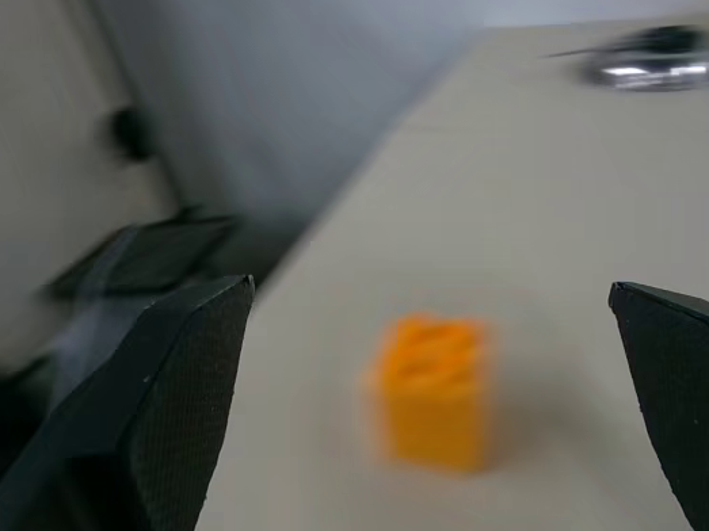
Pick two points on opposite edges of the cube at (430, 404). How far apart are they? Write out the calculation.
Physical size ≈ 4.8 cm
Edges: (430, 316), (430, 468)
Size in the image = 468 - 316 = 152 px
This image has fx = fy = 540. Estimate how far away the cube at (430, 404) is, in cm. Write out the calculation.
Distance from the camera = focal length × physical size / size in the image = 540 × 4.8 / 152 = 17.1 cm
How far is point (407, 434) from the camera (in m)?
0.165
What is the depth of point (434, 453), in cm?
16.4
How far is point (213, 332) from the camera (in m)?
0.081
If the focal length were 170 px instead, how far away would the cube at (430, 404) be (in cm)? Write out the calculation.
Distance from the camera = focal length × physical size / size in the image = 170 × 4.8 / 152 = 5.4 cm
